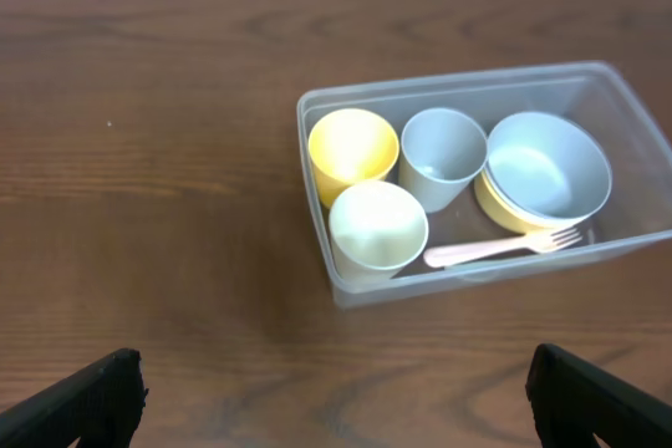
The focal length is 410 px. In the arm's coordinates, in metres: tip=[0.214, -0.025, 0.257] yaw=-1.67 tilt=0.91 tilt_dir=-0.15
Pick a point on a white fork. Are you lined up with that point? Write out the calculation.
White fork: pixel (544, 242)
Where the gripper would land if it went straight down: (302, 406)
Error right in the picture ≈ 0.231 m
Error up in the picture ≈ 0.150 m
Picture right, in the arm's axes = (cos(yaw), sin(yaw)) = (cos(-1.67), sin(-1.67)) = (-0.099, -0.995)
Picture up, in the arm's axes = (-sin(yaw), cos(yaw)) = (0.995, -0.099)
Move = error right × picture right + error up × picture up = 0.231 × (-0.099, -0.995) + 0.150 × (0.995, -0.099) = (0.126, -0.245) m
Target = tip + move = (0.214, -0.025) + (0.126, -0.245) = (0.340, -0.270) m
Distance to move = √(0.126² + (-0.245)²) = 0.276 m
Lined up (within 0.02 m)? 0.276 ≥ 0.02, so no
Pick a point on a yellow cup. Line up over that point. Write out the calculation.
Yellow cup: pixel (354, 142)
Where the gripper would land if it went straight down: (302, 406)
Error right in the picture ≈ 0.038 m
Error up in the picture ≈ 0.226 m
Picture right, in the arm's axes = (cos(yaw), sin(yaw)) = (cos(-1.67), sin(-1.67)) = (-0.099, -0.995)
Picture up, in the arm's axes = (-sin(yaw), cos(yaw)) = (0.995, -0.099)
Move = error right × picture right + error up × picture up = 0.038 × (-0.099, -0.995) + 0.226 × (0.995, -0.099) = (0.221, -0.060) m
Target = tip + move = (0.214, -0.025) + (0.221, -0.060) = (0.435, -0.085) m
Distance to move = √(0.221² + (-0.060)²) = 0.229 m
Lined up to begin with (within 0.02 m)? 0.229 ≥ 0.02, so no
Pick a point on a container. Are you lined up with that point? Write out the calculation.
Container: pixel (655, 210)
Where the gripper would land if it went straight down: (302, 406)
Error right in the picture ≈ 0.309 m
Error up in the picture ≈ 0.161 m
Picture right, in the arm's axes = (cos(yaw), sin(yaw)) = (cos(-1.67), sin(-1.67)) = (-0.099, -0.995)
Picture up, in the arm's axes = (-sin(yaw), cos(yaw)) = (0.995, -0.099)
Move = error right × picture right + error up × picture up = 0.309 × (-0.099, -0.995) + 0.161 × (0.995, -0.099) = (0.130, -0.323) m
Target = tip + move = (0.214, -0.025) + (0.130, -0.323) = (0.344, -0.348) m
Distance to move = √(0.130² + (-0.323)²) = 0.348 m
Lined up (within 0.02 m)? 0.348 ≥ 0.02, so no
